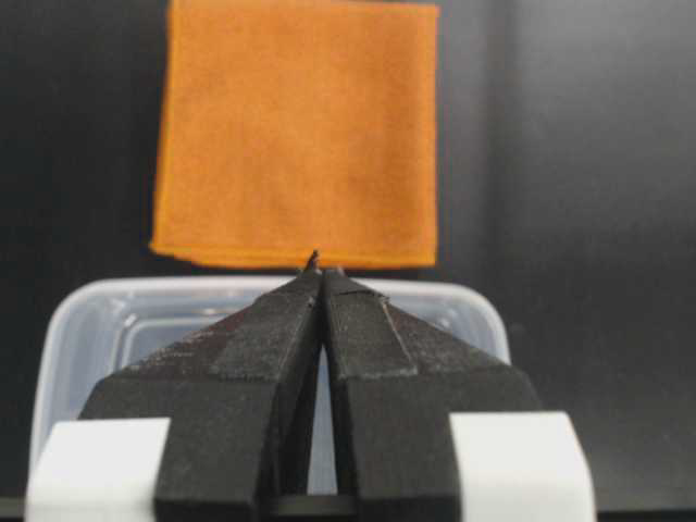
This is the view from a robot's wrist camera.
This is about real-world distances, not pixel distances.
The straight-line distance between the spot at pixel x=386, y=204 and the spot at pixel x=351, y=126 is 4.6 cm.
The straight-line distance between the spot at pixel x=547, y=170 and the spot at pixel x=186, y=325 is 21.4 cm.
The straight-line distance between the spot at pixel x=187, y=59 and the spot at pixel x=636, y=336 is 28.2 cm.
The spot at pixel x=414, y=248 is at a depth of 36.2 cm.
